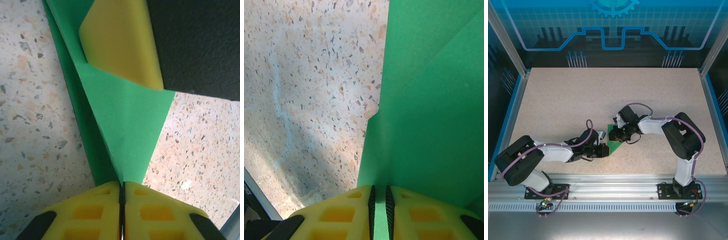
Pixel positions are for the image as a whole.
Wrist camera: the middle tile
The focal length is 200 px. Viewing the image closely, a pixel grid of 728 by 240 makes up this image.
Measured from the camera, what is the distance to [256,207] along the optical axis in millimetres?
344

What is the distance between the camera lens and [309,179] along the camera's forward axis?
16.2 centimetres

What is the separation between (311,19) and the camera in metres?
0.102

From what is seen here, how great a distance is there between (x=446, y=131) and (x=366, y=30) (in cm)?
5.0

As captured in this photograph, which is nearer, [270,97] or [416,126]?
[416,126]

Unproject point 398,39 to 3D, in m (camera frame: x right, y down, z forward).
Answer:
(0.012, -0.028, 0.067)

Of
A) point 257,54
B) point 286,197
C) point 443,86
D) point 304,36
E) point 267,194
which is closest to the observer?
point 443,86

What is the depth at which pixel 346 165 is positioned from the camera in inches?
4.62

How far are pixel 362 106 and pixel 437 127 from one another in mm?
40

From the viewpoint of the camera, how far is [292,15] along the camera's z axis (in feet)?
0.369

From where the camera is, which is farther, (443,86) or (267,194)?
(267,194)

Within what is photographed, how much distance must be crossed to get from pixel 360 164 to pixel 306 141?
59 millimetres

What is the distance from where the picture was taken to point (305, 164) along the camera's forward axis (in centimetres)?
15.9

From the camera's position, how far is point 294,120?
0.150 metres

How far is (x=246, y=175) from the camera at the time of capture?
372mm

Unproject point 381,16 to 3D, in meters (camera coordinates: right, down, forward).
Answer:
(0.006, -0.038, 0.072)

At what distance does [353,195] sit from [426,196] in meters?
0.029

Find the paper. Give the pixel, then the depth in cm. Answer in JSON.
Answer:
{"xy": [447, 100], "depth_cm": 5.9}
